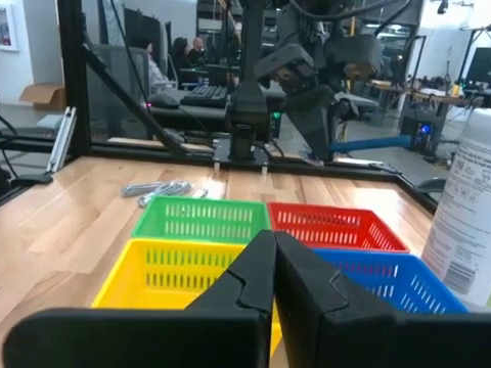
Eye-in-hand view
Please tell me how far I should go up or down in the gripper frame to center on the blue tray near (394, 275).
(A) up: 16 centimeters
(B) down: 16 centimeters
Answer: (B)
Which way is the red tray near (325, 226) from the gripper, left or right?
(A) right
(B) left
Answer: (A)
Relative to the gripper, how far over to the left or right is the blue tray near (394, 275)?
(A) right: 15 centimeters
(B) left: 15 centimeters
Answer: (A)
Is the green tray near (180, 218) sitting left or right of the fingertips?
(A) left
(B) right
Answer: (A)
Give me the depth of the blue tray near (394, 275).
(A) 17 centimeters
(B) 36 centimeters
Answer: (B)
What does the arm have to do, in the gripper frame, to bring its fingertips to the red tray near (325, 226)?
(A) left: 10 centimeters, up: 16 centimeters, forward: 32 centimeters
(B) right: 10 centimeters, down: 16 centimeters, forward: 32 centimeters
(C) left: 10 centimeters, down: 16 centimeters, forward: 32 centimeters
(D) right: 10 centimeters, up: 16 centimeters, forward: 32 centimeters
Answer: (B)
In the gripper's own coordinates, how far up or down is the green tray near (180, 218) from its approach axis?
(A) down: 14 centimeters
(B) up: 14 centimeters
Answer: (A)
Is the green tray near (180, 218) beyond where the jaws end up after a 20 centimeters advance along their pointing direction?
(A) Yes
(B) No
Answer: (A)
